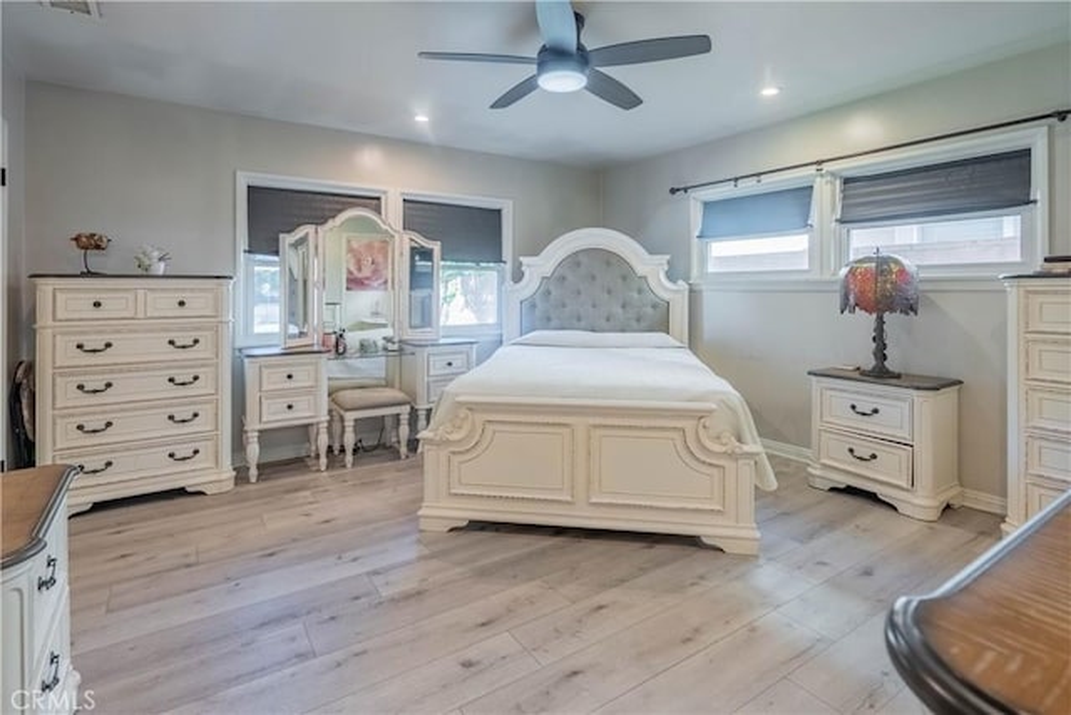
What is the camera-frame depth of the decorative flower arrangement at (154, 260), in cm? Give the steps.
Edge pixels: (134, 258), (170, 258)
Actual size parallel to the image plane ≈ 22.4 cm
Apparent size = 170 - 134 = 36 px
Focal length ≈ 560 px
Depth = focal length * actual size / apparent size = 560 * 22.4 / 36 = 348.4 cm
